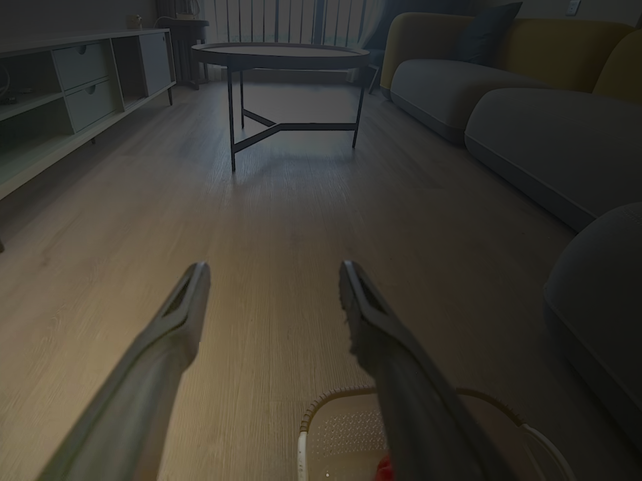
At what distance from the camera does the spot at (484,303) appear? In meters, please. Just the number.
0.84
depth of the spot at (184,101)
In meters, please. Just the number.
2.38
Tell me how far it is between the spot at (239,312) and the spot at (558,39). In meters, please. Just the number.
2.12
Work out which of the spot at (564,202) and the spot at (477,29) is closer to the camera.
spot at (564,202)
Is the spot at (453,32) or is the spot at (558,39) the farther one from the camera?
spot at (453,32)
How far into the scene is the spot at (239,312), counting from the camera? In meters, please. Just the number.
0.74
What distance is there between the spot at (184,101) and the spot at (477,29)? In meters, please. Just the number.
2.14
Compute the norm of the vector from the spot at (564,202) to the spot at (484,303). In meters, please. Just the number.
0.57
